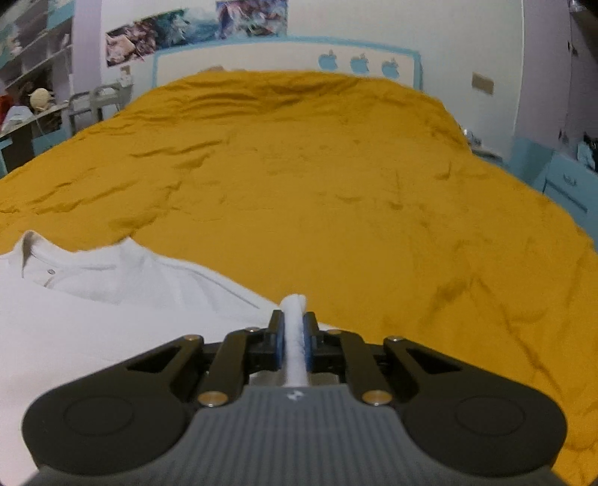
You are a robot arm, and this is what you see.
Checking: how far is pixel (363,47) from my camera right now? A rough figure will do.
Estimated at 1.21 meters.
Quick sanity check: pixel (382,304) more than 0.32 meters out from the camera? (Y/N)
N
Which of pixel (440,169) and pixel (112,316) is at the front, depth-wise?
Pixel (112,316) is nearer.
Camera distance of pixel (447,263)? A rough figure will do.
I'd estimate 0.23 meters.
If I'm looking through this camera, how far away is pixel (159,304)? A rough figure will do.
It's roughly 0.17 meters from the lens.
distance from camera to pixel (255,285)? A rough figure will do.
Pixel (255,285) sits about 0.21 meters away.
